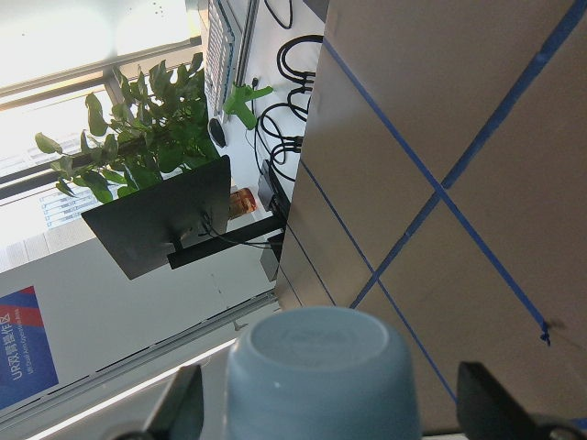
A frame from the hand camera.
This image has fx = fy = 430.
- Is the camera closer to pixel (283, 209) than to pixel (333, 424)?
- No.
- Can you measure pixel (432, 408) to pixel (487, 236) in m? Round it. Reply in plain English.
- Taking depth into account, pixel (432, 408) and pixel (487, 236) are 0.37 meters apart.
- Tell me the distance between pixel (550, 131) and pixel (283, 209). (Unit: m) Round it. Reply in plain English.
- Straight-line distance, pixel (550, 131) to pixel (283, 209): 0.83 meters.
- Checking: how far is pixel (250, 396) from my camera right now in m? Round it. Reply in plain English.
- As far as I can tell, pixel (250, 396) is 0.12 meters from the camera.
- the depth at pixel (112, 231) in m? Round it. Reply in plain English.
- In camera coordinates, pixel (112, 231) has a depth of 0.92 meters.
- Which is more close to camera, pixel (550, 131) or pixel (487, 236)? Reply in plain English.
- Comparing pixel (550, 131) and pixel (487, 236), the smaller distance from the camera belongs to pixel (550, 131).
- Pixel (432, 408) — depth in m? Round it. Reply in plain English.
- The depth of pixel (432, 408) is 0.64 meters.
